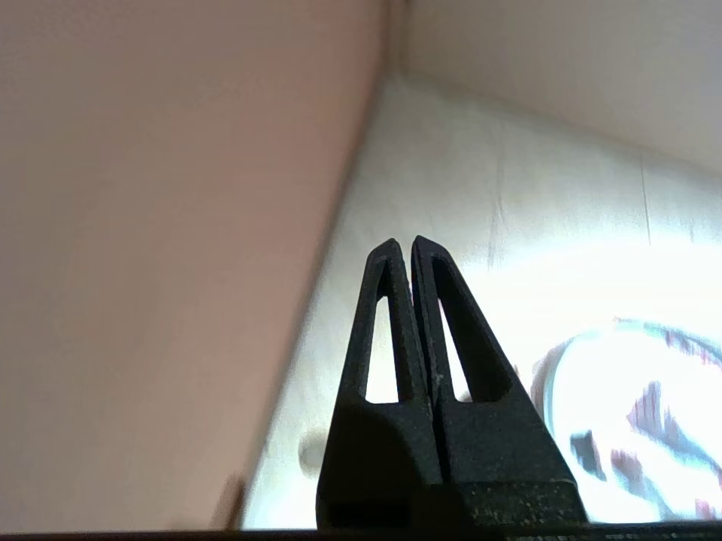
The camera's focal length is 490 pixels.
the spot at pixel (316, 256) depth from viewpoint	83.2 cm
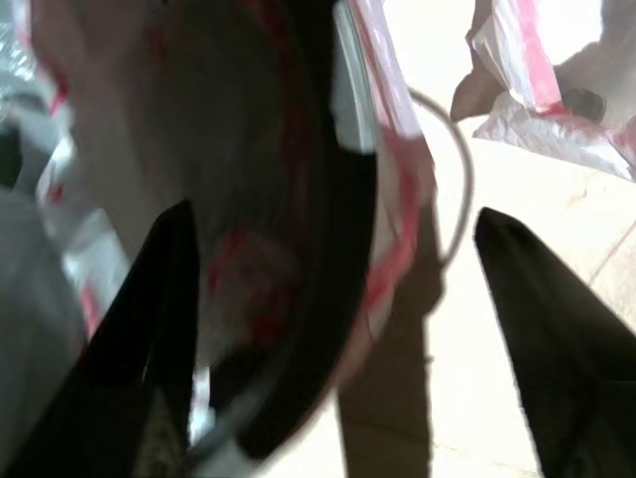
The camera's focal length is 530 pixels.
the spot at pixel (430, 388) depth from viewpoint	53.1 cm
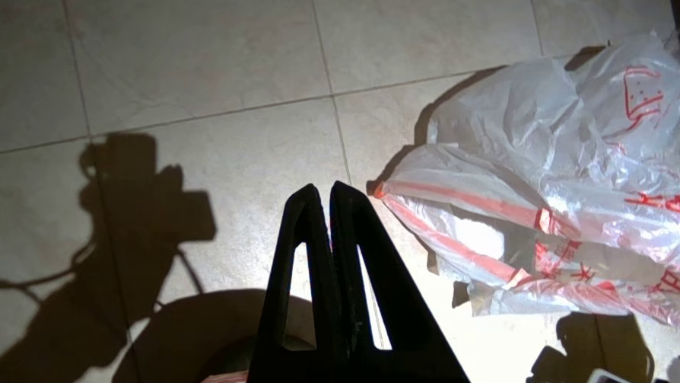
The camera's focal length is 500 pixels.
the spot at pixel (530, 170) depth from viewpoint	46.2 cm
